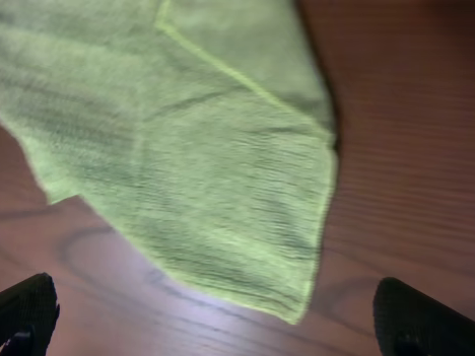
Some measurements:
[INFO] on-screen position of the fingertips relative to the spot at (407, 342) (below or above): Above.
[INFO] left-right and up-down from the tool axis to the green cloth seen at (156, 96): Left: 2 inches and up: 1 inch.
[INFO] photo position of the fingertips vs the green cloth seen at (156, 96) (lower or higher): Lower.
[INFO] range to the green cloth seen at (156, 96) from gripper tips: 8 inches.
